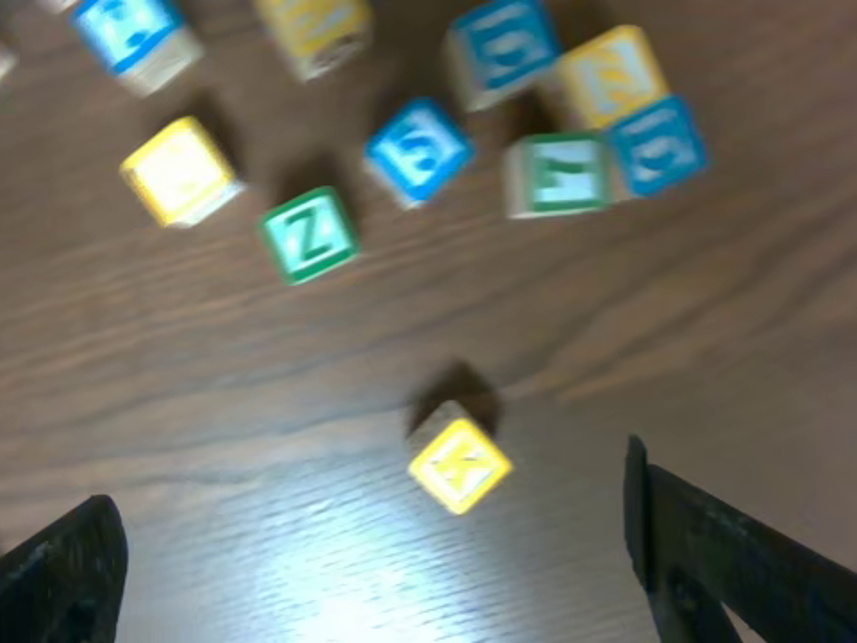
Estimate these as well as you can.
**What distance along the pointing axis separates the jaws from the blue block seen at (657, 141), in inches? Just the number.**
6.3

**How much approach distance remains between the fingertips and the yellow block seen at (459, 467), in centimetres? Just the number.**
11.7

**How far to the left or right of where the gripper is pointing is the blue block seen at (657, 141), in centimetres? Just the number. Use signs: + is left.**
-11.6

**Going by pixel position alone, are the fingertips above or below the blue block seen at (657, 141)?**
Below.

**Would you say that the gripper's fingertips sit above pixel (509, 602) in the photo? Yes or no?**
Yes.

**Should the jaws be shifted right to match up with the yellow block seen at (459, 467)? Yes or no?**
Yes.

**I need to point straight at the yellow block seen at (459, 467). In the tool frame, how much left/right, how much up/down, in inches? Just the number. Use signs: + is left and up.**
[-1.6, -3.2]

